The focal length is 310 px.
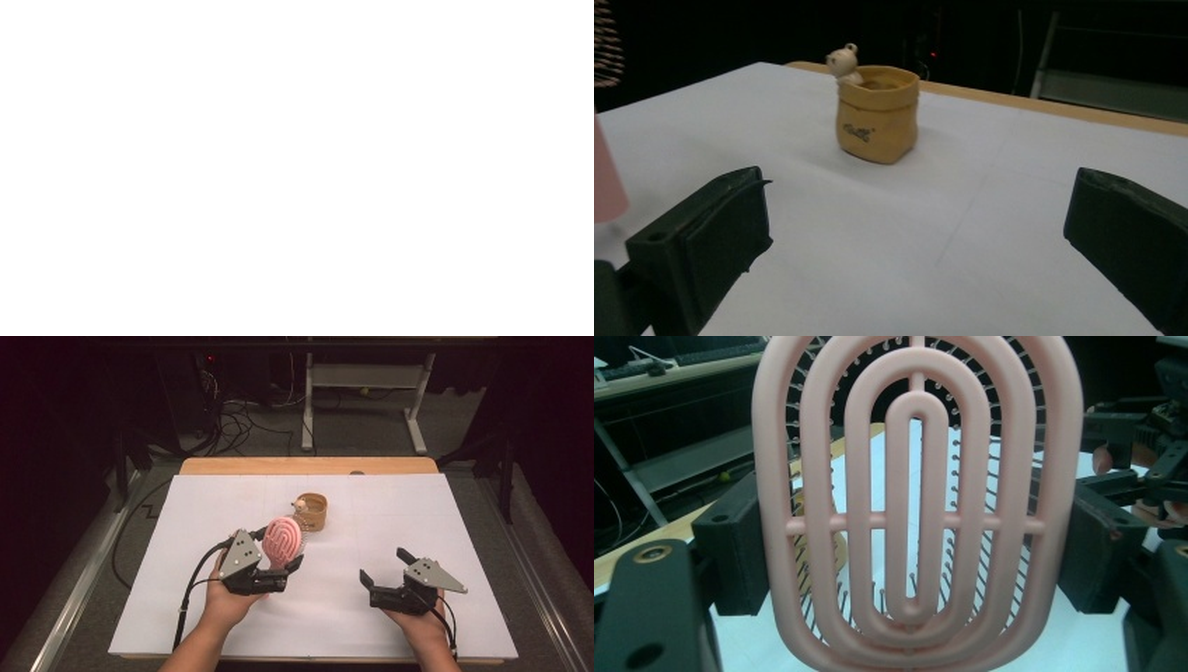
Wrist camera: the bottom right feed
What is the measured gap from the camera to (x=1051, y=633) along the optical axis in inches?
9.45

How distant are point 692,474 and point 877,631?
71.49 inches

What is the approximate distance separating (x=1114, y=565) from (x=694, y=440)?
6.052 ft

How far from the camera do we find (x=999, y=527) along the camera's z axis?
0.246 feet

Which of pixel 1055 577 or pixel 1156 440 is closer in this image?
pixel 1055 577

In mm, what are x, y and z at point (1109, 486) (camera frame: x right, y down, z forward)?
(140, -12, 194)

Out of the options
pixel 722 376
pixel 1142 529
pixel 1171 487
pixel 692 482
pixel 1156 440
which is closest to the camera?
pixel 1142 529

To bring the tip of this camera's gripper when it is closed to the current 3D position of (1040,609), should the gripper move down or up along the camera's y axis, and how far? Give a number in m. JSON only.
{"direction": "down", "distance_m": 0.032}

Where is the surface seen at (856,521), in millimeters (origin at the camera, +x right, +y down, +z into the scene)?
(-8, 4, 72)

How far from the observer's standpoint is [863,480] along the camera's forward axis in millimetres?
69

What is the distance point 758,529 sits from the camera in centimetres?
7.6

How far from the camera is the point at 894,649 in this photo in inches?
3.35

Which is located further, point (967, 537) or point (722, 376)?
point (722, 376)

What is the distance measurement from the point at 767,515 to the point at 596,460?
170.4 centimetres

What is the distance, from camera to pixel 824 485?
0.072 metres

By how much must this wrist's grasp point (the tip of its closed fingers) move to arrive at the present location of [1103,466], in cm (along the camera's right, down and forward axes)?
(17.4, -2.7, 14.7)

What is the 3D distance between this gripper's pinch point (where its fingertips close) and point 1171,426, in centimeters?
21.6

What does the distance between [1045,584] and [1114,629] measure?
0.731 feet

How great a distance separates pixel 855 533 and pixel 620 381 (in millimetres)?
1385

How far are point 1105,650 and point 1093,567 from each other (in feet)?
0.715

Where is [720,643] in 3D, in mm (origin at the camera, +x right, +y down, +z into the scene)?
(-146, 119, 258)

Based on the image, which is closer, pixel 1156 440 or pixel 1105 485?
pixel 1105 485

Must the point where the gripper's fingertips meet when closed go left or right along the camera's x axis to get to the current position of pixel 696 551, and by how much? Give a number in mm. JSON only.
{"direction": "left", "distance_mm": 49}

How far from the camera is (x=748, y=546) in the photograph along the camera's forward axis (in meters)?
0.071

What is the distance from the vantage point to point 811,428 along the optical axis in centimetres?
6.7

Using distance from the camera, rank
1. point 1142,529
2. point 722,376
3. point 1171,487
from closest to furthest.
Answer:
1. point 1142,529
2. point 1171,487
3. point 722,376

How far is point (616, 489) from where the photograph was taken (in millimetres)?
1345
